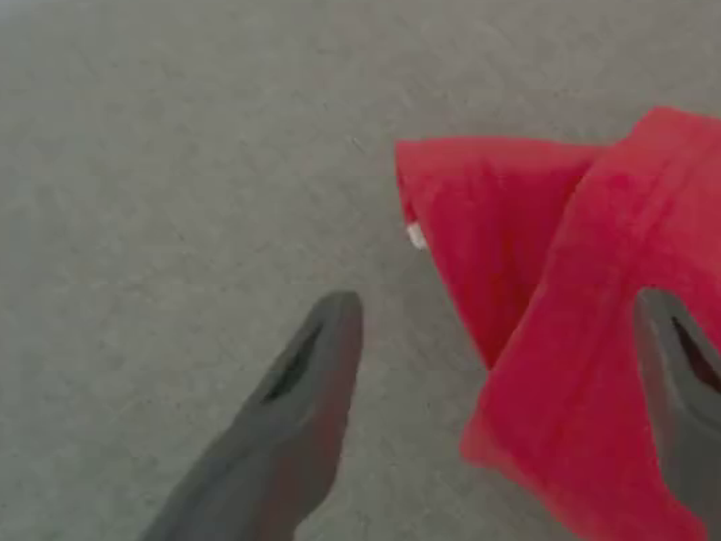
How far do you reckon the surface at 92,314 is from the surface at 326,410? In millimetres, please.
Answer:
123 mm
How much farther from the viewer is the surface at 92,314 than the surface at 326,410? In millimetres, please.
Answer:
105 mm
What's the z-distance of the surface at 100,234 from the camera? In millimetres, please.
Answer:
207 mm
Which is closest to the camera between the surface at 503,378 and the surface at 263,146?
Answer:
the surface at 503,378
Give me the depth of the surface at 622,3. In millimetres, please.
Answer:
225 mm
